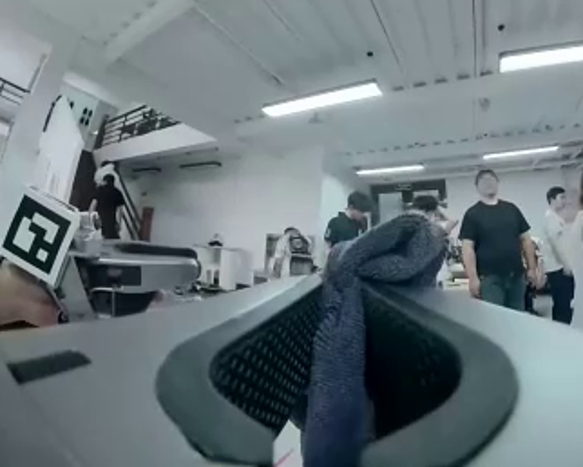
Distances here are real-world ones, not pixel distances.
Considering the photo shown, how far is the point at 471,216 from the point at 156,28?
294.6 cm

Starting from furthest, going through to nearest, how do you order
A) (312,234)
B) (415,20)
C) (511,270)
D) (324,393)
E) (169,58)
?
(312,234)
(169,58)
(511,270)
(415,20)
(324,393)

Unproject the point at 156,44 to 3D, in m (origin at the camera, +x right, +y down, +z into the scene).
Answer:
(-1.329, -1.610, 2.055)

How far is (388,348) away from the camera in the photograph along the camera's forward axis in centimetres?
9.5

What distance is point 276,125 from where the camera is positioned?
3422 mm

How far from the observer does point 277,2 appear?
1.49 meters

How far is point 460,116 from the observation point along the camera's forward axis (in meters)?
2.86

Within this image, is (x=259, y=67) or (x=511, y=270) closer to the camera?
(x=511, y=270)

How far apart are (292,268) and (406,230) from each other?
3195mm

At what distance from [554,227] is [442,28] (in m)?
2.24

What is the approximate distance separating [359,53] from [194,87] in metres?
1.92

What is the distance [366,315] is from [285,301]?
35 millimetres

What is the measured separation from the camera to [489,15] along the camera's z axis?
1216 mm

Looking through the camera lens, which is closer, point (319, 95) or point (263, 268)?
point (319, 95)

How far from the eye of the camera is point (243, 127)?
144.19 inches

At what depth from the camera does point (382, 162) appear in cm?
414.5

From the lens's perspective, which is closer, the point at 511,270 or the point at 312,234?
the point at 511,270

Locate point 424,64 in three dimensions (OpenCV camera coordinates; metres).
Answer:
(1.193, -1.496, 1.956)

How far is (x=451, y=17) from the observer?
133.8 centimetres

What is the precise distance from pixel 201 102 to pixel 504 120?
4.05 metres

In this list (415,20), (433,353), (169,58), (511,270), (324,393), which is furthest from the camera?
(169,58)

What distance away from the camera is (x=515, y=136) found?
313.4 centimetres

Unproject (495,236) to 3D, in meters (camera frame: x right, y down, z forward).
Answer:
(1.604, 0.115, 1.877)
